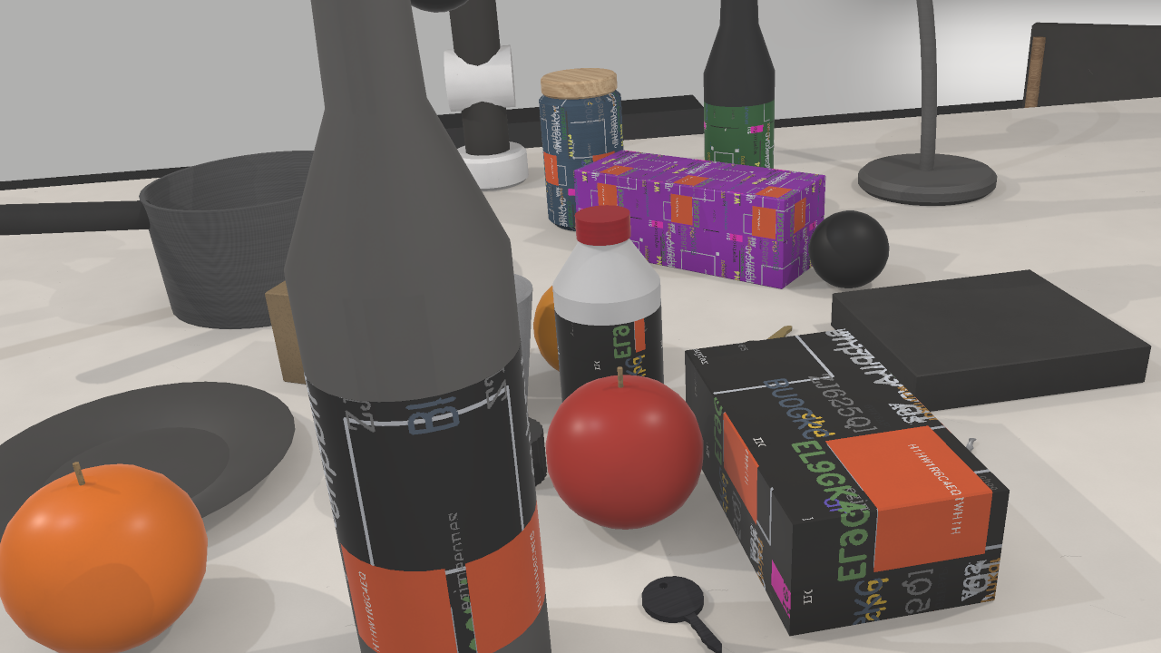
**Depth of the ball seen at x=849, y=249 from the viewer? I need it in mm. A rough figure will do. Digits only.**
715

**Compute the depth of the key seen at x=678, y=606 in camera coordinates. I need it in mm. A rough figure will do. Digits only.**
435

**The point at x=74, y=615 vs the plate seen at x=157, y=435: is the first one nearer the camera? Return a boolean.**
true

